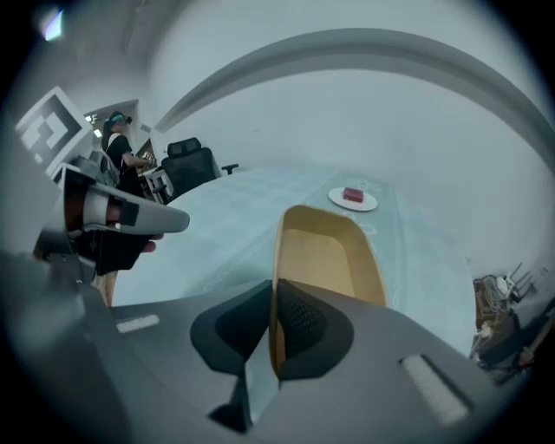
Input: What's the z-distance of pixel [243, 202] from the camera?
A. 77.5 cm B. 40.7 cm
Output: B
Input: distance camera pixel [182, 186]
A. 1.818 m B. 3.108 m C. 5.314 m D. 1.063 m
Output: D
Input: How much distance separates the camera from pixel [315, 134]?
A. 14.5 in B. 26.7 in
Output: B
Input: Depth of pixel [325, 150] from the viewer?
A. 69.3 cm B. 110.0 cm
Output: A
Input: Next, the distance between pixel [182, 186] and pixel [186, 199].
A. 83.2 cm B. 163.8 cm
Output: A
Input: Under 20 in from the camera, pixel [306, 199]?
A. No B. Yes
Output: B
